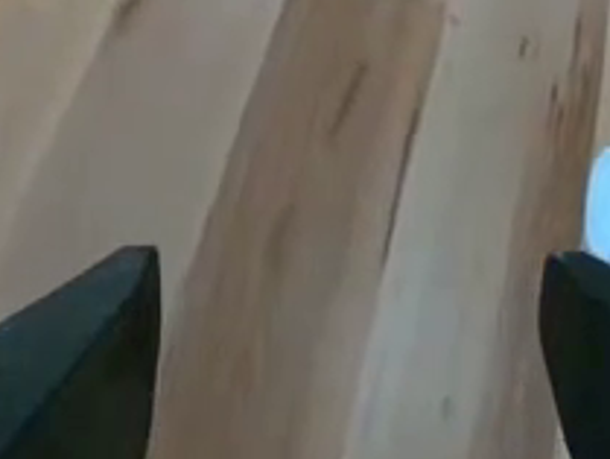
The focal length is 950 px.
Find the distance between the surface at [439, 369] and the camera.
21.3 centimeters
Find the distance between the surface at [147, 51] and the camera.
24.7 centimeters
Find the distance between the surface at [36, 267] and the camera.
21.9 centimeters
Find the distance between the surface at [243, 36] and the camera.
25.0 centimeters
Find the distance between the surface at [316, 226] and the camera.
22.7 centimeters
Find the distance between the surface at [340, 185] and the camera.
23.2 centimeters
